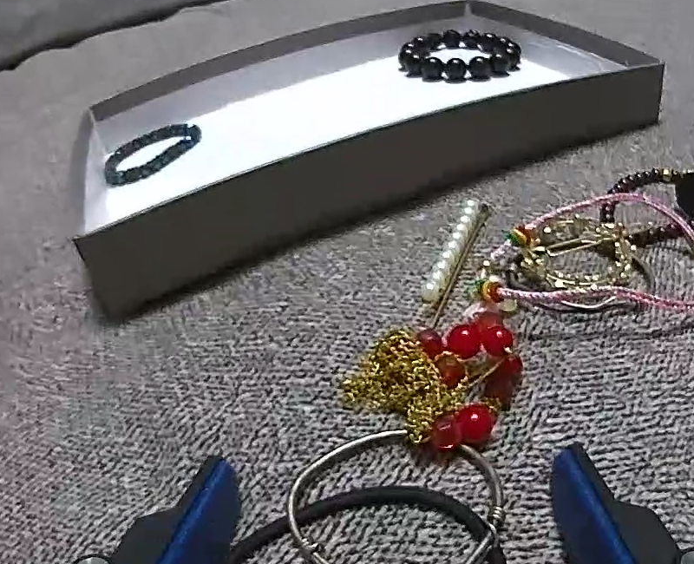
Operator: i need the depth for the point at <321, 265>
Measure in cm.
Robot: approx. 18.6 cm
Operator: Compute the depth of the point at <53, 108> in camera coordinates. Measure in cm.
Robot: approx. 42.8 cm
Operator: Find how much deeper the point at <187, 257> is than the point at <0, 509> in this image. Measure in cm.
Robot: approx. 6.5 cm
Operator: I need to know if the point at <9, 507> is closer than 20 cm to the camera. Reply YES or NO.
Robot: YES
Operator: Which one is more distant from the lens: the point at <53, 68> or the point at <623, 215>?
Robot: the point at <53, 68>
Operator: Give an estimate of the distance between the point at <53, 108> and the point at <0, 509>. Measure in cm.
Robot: approx. 42.2 cm
